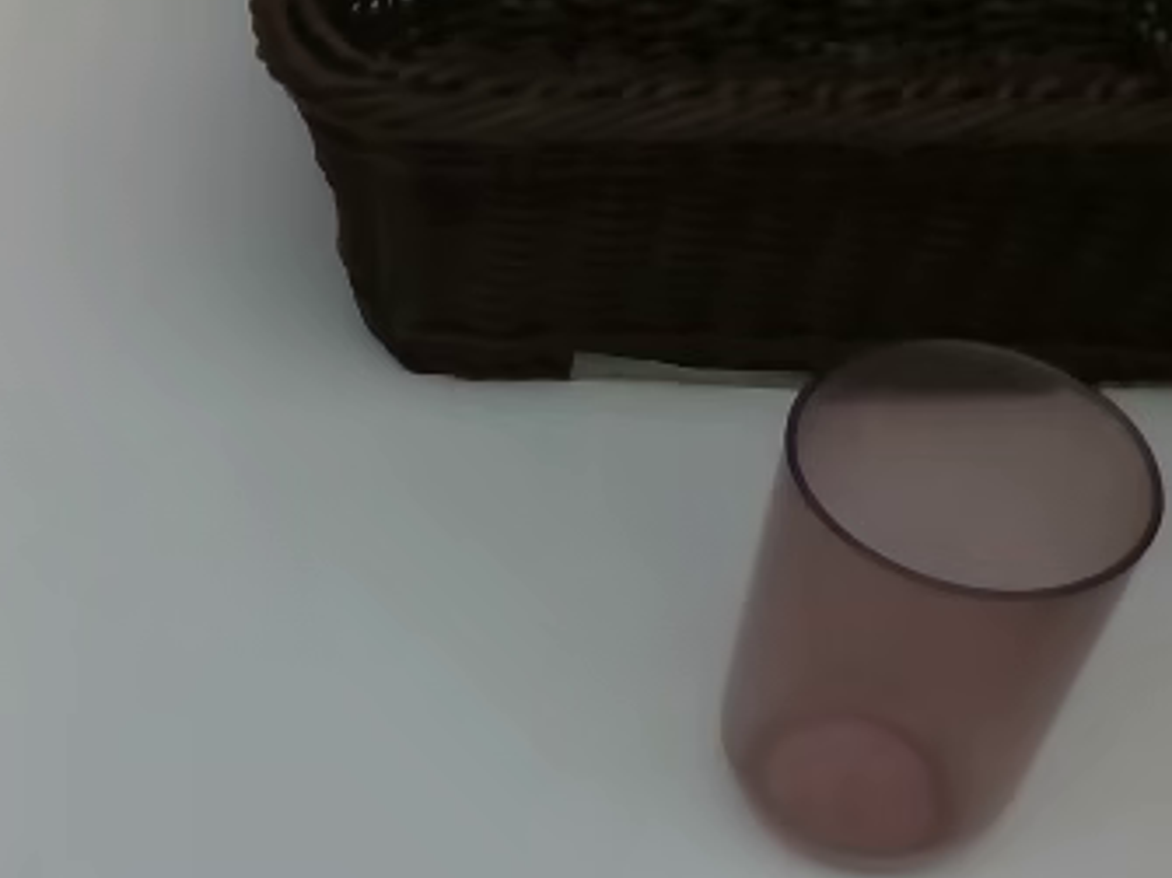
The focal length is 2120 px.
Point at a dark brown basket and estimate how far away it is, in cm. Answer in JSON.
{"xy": [659, 89], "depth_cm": 45.7}
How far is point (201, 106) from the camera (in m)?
0.608
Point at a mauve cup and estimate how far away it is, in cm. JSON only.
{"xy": [967, 501], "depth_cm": 42.2}
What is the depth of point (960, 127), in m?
0.454
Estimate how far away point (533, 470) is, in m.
0.520
